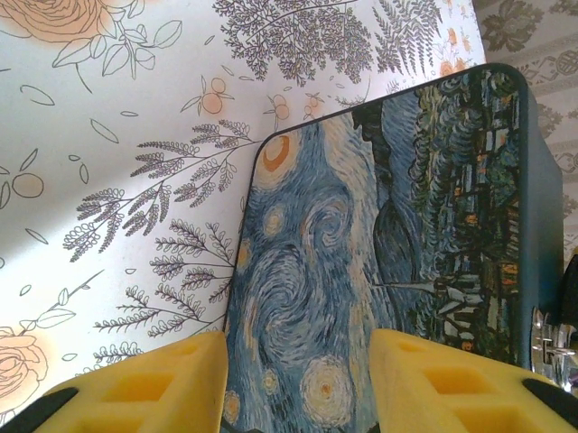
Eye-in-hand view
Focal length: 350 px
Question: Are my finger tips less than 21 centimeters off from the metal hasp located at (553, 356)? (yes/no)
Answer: yes

